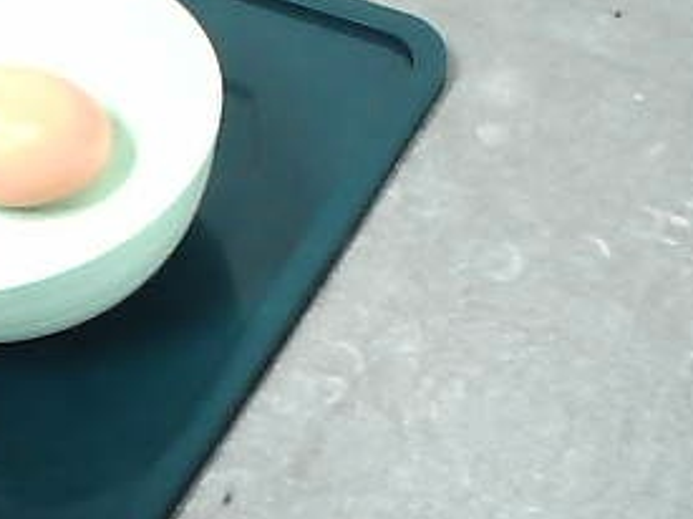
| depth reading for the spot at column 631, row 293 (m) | 0.36 |
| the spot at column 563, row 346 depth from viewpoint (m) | 0.34 |
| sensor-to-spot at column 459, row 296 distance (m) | 0.35 |
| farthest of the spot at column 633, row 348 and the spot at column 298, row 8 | spot at column 298, row 8 |
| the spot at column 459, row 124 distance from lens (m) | 0.40 |
